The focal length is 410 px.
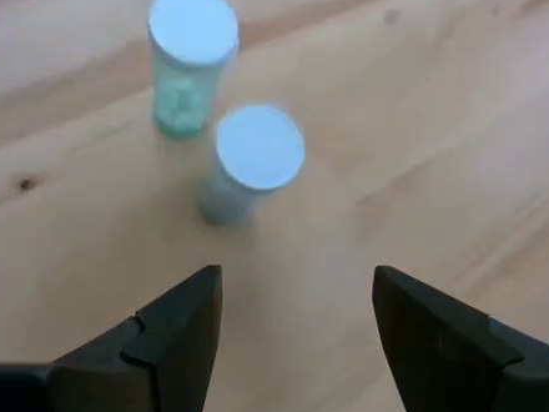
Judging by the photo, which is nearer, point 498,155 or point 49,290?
point 49,290

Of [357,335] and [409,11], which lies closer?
[357,335]

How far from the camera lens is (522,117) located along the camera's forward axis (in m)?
0.237

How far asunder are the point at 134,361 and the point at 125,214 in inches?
4.29

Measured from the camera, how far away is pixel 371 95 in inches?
8.20

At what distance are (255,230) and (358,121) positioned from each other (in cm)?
7.8

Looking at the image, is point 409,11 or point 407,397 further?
point 409,11

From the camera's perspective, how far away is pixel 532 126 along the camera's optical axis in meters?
0.237

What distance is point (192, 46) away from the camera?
118 millimetres

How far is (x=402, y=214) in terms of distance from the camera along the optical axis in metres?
0.197

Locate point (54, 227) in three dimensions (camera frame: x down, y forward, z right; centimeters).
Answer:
(0.8, 14.9, -8.3)

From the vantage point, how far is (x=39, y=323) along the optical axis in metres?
0.140

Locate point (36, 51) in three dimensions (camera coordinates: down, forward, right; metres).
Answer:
(-0.063, 0.162, -0.097)

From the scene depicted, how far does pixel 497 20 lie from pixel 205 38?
0.703ft

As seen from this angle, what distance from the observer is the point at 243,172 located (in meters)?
0.113

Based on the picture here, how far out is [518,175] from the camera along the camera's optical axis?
22.5 centimetres

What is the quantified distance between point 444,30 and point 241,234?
0.172 meters

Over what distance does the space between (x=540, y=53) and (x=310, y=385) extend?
0.806ft

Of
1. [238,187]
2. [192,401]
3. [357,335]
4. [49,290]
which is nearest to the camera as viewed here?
[192,401]

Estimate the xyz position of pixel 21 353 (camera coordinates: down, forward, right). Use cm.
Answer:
(5.1, 13.6, -8.8)

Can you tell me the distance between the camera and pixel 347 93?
20.4 centimetres

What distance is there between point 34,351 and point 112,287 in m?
0.033

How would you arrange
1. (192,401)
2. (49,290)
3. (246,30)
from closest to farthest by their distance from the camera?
(192,401) → (49,290) → (246,30)
